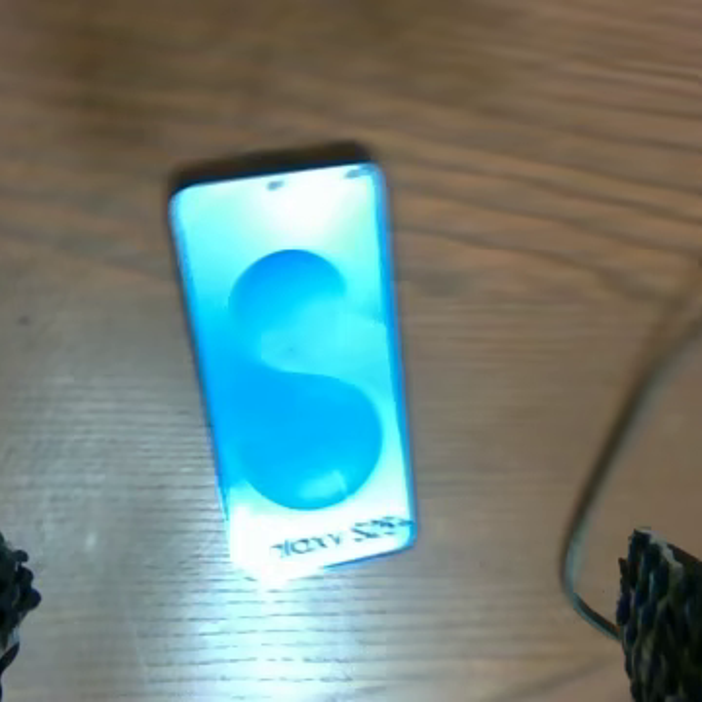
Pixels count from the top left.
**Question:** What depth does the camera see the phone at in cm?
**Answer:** 22.0

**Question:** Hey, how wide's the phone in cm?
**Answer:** 7.5

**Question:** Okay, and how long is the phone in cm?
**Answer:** 16.1

